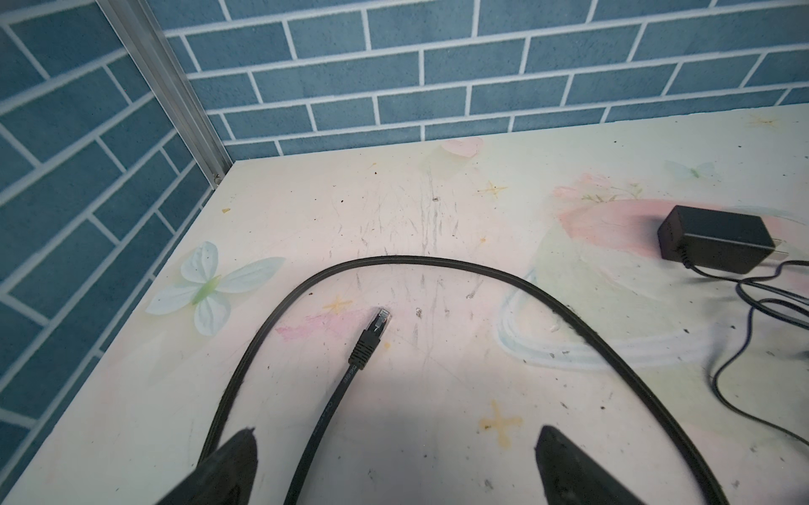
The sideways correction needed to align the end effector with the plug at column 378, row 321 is 9 mm left.
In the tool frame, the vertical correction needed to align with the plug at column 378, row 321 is 33 mm down.
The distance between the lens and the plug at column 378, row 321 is 206 mm.
